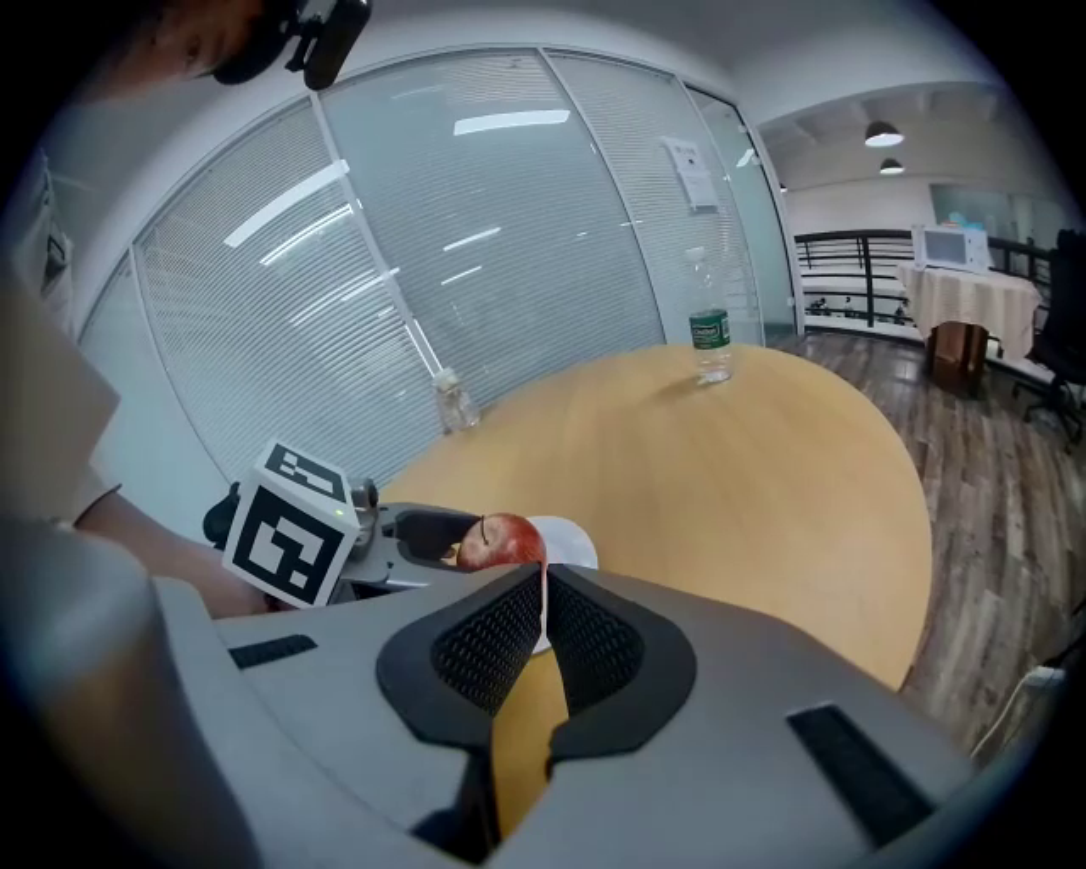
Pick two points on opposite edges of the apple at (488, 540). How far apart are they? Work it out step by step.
True size: about 6.6 cm
Endpoints: (460, 543), (540, 537)
Size in pixels = sqrt((540 - 460)^2 + (543 - 537)^2) = 80 px
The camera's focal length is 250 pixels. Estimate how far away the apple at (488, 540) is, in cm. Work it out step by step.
Depth = focal length * true size / size in pixels = 250 * 6.6 / 80 = 20.6 cm
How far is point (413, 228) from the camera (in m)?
0.701
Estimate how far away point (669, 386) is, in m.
0.459
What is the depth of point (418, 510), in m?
0.216
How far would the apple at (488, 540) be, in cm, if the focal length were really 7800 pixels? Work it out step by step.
Depth = focal length * true size / size in pixels = 7800 * 6.6 / 80 = 643.5 cm
